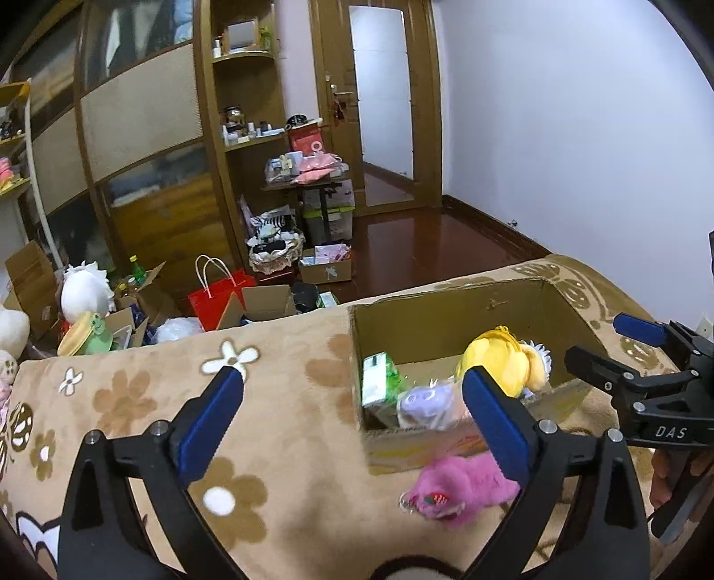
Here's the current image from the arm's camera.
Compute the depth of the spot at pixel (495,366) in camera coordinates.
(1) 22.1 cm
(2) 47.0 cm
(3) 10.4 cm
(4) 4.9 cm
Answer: (1)
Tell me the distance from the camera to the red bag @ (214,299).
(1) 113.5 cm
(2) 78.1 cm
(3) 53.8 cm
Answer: (2)
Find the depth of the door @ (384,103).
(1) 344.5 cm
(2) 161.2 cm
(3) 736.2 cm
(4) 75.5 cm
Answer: (2)
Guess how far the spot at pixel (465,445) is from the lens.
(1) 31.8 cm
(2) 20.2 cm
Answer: (2)
